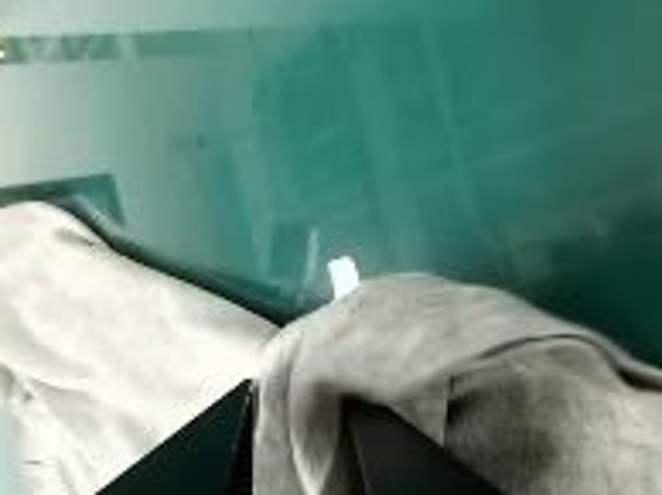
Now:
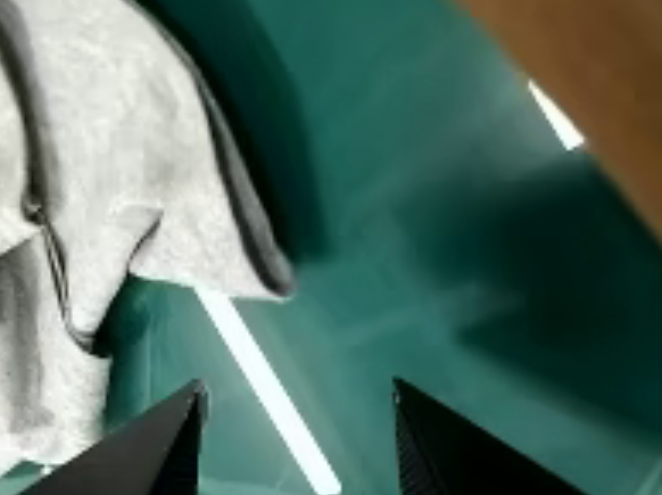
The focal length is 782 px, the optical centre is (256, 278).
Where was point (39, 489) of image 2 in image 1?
on the gripper
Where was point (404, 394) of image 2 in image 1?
on the gripper
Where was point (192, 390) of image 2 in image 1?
on the gripper
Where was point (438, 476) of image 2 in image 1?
on the gripper
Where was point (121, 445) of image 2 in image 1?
on the gripper
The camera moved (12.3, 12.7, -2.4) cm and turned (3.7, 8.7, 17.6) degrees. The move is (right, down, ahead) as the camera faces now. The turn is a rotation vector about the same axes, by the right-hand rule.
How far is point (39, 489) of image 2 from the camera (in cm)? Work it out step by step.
Match in image 1: it moves with the camera, so can't triangulate
Estimated depth: about 11.4 cm
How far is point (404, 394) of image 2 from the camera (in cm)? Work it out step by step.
Match in image 1: it moves with the camera, so can't triangulate
Estimated depth: about 15.5 cm
